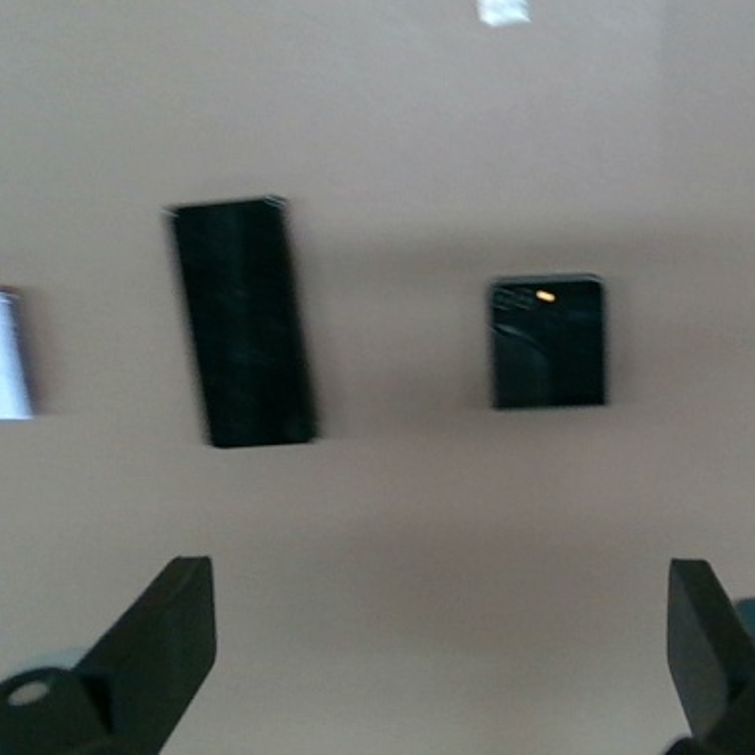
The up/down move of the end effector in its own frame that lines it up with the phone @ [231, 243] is 6.2 cm up.
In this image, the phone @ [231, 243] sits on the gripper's left.
